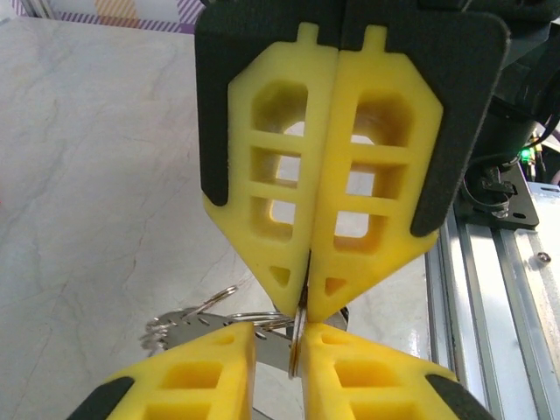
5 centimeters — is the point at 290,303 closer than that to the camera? no
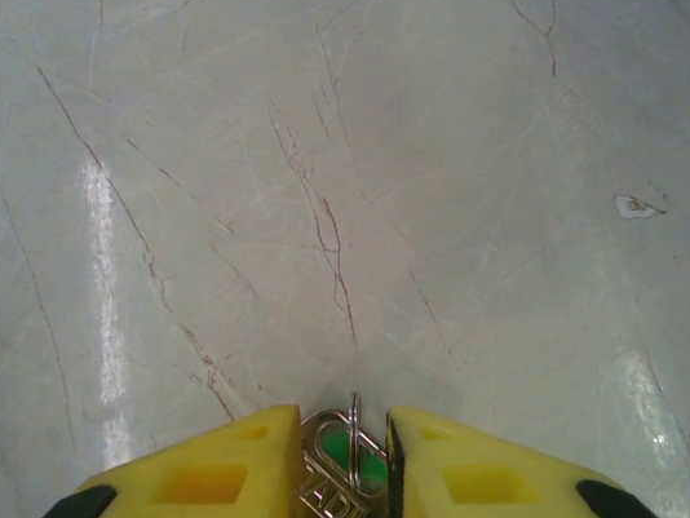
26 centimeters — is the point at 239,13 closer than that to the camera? yes
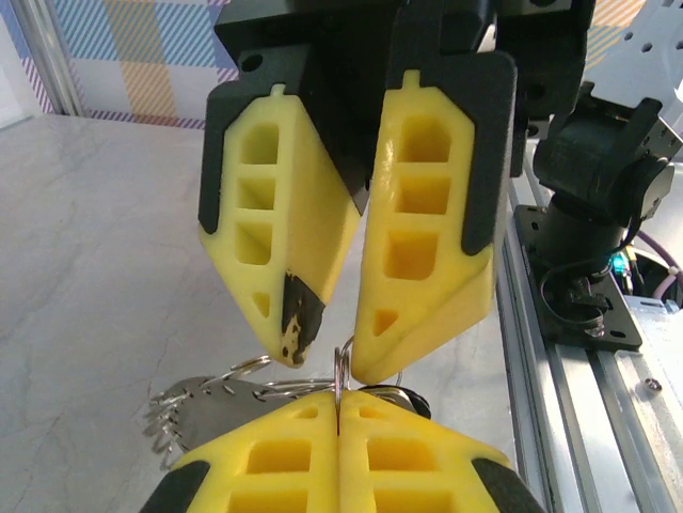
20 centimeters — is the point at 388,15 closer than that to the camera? yes
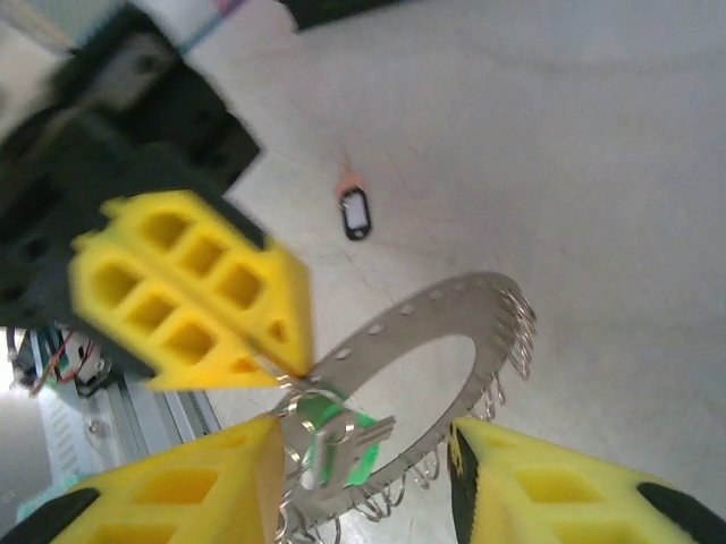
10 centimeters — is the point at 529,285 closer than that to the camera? no
